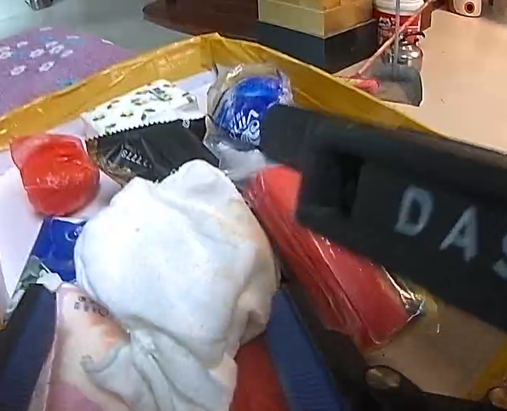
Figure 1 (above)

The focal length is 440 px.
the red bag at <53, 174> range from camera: 23.7 cm
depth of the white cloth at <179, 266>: 13.2 cm
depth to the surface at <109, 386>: 12.4 cm
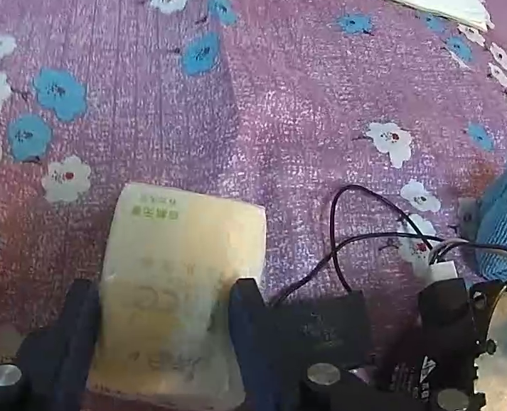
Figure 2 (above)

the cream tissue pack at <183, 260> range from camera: 12.4 cm
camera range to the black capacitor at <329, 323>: 12.9 cm
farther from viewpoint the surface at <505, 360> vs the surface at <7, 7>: the surface at <7, 7>
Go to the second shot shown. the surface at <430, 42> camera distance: 25.2 cm
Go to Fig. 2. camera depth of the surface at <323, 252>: 15.7 cm
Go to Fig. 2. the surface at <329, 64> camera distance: 21.2 cm
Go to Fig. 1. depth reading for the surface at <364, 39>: 220.5 cm
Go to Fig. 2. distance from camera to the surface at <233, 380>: 11.6 cm
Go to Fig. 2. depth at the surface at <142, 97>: 17.3 cm
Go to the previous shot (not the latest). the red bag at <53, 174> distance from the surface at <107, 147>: 4.2 cm
